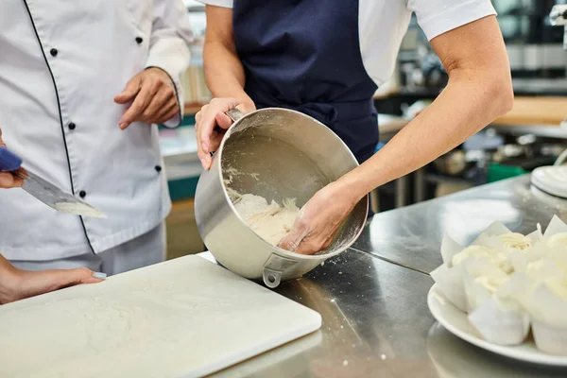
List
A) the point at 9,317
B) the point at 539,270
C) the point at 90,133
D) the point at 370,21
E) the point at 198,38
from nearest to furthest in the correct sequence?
the point at 539,270 < the point at 9,317 < the point at 370,21 < the point at 90,133 < the point at 198,38

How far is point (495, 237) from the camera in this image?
82 centimetres

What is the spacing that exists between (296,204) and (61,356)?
1.56 feet

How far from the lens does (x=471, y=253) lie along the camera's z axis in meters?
0.75

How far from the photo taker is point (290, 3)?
1.21m

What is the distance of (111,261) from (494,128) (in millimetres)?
2285

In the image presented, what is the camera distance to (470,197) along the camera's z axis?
1474mm

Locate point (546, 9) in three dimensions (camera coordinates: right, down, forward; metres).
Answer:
(1.67, -1.14, 3.62)

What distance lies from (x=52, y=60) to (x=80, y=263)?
0.48 meters

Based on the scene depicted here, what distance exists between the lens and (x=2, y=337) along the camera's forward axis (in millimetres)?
829

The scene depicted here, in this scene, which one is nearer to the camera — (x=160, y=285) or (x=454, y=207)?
(x=160, y=285)

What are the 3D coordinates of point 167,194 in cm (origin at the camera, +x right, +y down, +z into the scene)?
(-32, 1, 159)

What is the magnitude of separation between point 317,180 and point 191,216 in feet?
7.60

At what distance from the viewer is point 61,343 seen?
2.62 feet

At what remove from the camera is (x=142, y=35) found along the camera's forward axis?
1.44 meters

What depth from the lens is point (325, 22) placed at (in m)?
1.15

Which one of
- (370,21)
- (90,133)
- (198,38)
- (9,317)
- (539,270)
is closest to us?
(539,270)

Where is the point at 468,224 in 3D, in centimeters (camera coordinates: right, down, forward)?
(41, 8, 127)

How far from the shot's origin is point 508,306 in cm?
66

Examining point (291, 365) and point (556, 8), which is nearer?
point (291, 365)

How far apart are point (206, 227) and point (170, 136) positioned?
235 centimetres

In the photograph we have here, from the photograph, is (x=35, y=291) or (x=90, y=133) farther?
(x=90, y=133)

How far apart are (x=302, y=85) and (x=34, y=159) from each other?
0.62 meters
